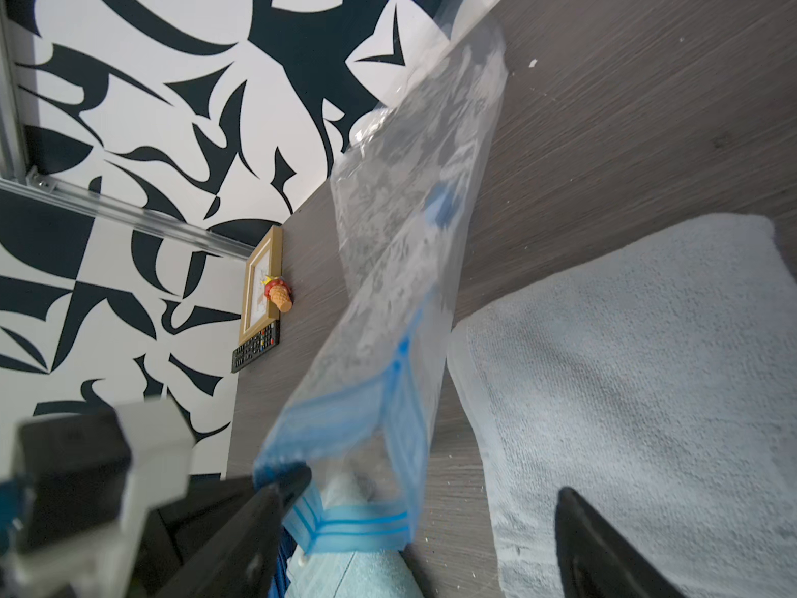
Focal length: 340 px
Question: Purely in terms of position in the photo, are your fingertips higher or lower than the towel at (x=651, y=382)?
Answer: In the photo, the fingertips appear lower than the towel at (x=651, y=382).

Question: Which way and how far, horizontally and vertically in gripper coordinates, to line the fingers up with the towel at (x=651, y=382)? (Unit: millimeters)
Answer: The gripper should go 116 mm right and 22 mm down.

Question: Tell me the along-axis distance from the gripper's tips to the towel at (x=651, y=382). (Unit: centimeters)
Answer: Approx. 7.9 cm.

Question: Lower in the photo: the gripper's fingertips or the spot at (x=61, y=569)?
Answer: The spot at (x=61, y=569) is lower in the photo.

